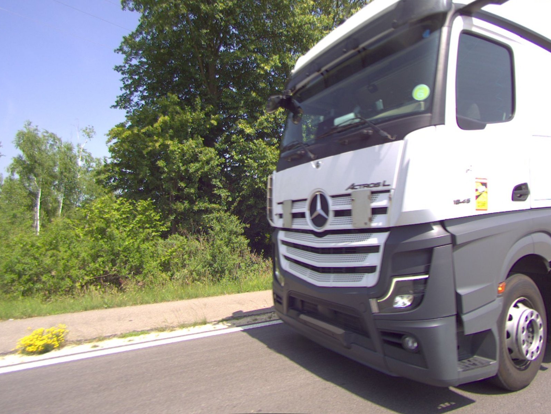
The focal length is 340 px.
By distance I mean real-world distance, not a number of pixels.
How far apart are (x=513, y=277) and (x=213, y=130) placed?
469 inches

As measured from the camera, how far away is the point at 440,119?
5.62 metres

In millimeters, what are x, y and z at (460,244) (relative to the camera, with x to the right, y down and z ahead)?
(1790, 343, 3286)

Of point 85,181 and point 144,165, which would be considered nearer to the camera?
point 144,165

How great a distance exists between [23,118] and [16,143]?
6.34 ft

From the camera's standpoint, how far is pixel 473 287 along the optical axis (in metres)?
3.26

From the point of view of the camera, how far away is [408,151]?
387cm

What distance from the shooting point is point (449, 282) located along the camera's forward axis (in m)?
3.33

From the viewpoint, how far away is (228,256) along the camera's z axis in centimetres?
1054

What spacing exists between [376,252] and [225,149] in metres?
11.0

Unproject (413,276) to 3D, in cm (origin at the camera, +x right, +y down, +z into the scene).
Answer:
(154, 75, 379)

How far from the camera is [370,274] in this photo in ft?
14.1

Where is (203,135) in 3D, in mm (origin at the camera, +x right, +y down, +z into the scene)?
(-3008, -2847, 14092)

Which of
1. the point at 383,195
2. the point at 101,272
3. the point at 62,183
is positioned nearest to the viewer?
the point at 383,195

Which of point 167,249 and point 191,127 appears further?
point 191,127

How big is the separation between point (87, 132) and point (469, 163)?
33.3 meters

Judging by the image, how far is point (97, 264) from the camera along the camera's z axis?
27.8ft

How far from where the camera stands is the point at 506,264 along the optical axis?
3.08 m

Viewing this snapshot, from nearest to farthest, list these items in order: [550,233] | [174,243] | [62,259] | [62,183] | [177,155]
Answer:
[550,233] → [62,259] → [174,243] → [177,155] → [62,183]

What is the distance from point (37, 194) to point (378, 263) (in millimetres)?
29005

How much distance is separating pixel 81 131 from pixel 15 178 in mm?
6376

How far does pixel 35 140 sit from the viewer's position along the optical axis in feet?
84.5
